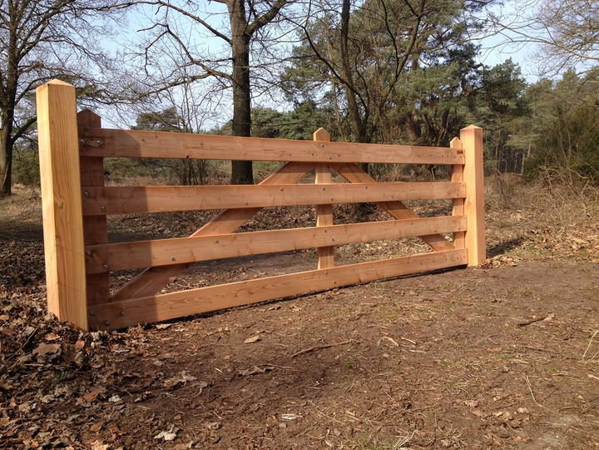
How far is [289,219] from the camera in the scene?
1104cm

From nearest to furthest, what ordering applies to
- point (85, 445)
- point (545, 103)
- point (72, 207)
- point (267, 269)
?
1. point (85, 445)
2. point (72, 207)
3. point (267, 269)
4. point (545, 103)

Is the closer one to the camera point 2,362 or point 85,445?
point 85,445

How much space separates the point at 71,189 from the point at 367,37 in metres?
9.69

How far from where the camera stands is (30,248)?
7309mm

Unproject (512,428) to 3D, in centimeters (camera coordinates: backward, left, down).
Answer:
(-227, -107, 102)

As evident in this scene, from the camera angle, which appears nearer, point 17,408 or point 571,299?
point 17,408

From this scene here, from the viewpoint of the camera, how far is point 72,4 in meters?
13.2

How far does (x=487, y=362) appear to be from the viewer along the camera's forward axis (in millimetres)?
3049

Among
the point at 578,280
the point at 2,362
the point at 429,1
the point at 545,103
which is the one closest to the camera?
the point at 2,362

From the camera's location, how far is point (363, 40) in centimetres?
1098

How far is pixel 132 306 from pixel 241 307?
1.06 meters

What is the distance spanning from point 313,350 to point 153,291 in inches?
59.1

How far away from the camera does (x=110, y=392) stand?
8.54 feet

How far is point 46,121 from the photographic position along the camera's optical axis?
127 inches

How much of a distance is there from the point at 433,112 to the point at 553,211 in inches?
586

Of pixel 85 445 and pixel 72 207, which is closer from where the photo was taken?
pixel 85 445

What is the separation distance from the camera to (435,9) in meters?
11.0

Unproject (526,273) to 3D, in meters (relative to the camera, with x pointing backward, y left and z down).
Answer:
(-5.63, -2.81, 0.60)

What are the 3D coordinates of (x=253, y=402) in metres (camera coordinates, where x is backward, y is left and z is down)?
(-2.53, 0.26, 0.99)

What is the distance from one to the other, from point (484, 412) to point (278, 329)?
1.77 m

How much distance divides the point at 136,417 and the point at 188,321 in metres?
1.68

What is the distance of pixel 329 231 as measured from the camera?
487 cm
